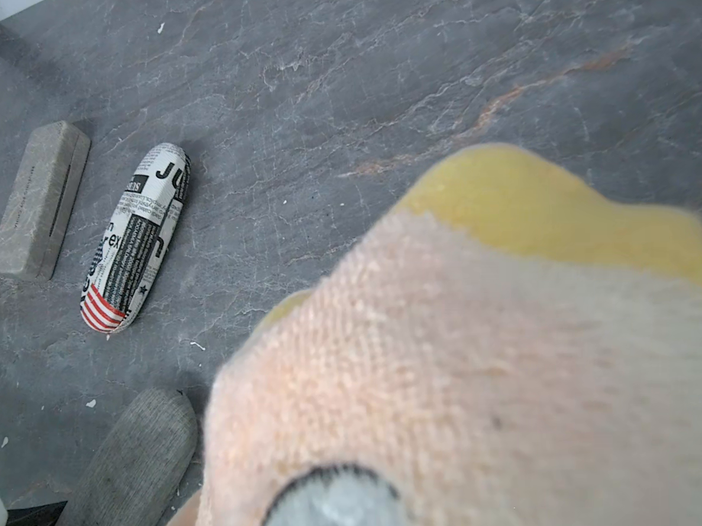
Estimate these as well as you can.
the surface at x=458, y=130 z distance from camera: 11.1 in
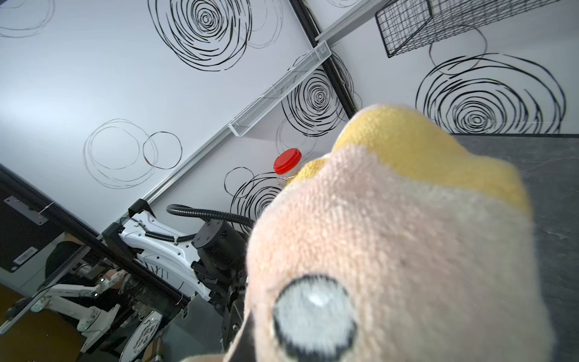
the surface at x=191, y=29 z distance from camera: 25.6 in
